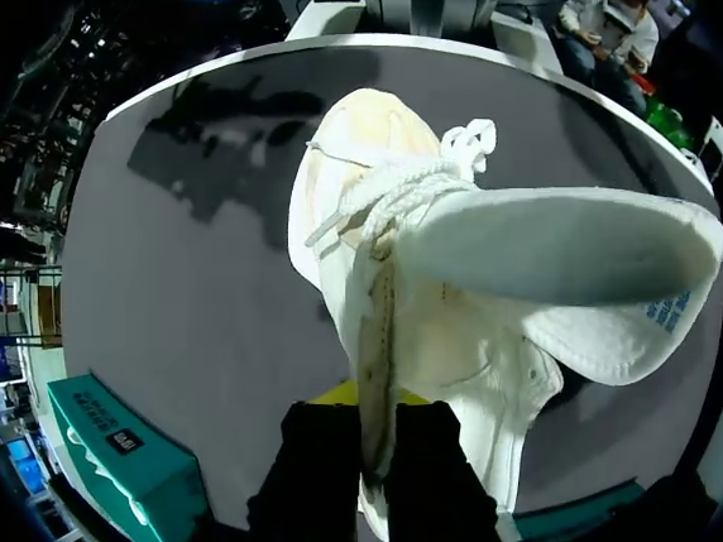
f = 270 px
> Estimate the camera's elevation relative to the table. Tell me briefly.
The camera is 24.9 cm above the table.
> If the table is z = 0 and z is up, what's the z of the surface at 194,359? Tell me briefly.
Measured up from the table, the surface at 194,359 is at 0.0 cm.
